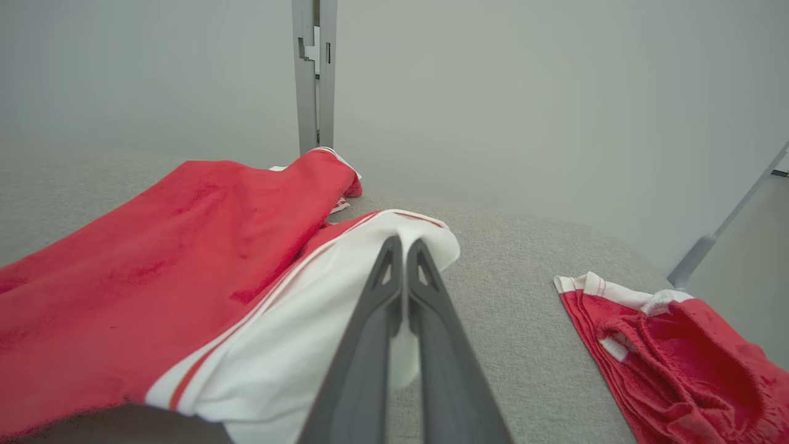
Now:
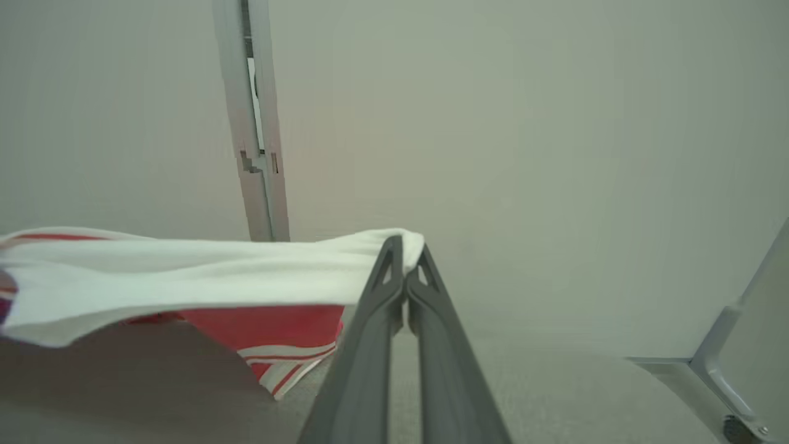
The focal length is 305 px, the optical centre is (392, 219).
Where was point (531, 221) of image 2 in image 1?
[549, 132]
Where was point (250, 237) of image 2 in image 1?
[298, 127]
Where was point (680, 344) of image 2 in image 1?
[658, 263]
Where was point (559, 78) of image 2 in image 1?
out of view
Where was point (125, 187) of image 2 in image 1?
[189, 65]
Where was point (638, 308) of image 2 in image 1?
[627, 225]
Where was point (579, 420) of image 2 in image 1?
[569, 249]
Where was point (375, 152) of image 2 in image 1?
[420, 51]
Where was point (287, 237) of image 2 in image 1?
[331, 126]
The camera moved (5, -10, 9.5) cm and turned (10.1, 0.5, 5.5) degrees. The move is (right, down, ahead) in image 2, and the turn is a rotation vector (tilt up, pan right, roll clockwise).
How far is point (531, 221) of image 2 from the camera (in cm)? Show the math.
Match in image 1: (549, 132)
Lens distortion: small
Without the rotation = (549, 132) rotated by (-10.1, -0.5, -5.5) degrees = (534, 174)
Parallax in y = 174 - 221 = -47 px
Pixels from centre = 174 - 219 = -45 px
Depth = (focal length · move down - pixels from centre · move ahead) / parallax = (305 · (-10) - (-45) · 9.5) / (-47) = (-3050 - (-427.5)) / (-47) = -2622.5 / (-47) = 55.8 cm
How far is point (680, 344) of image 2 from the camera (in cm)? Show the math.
Match in image 1: (658, 263)
Lens distortion: too large to triangulate
Estimated depth ≈ 65.9 cm
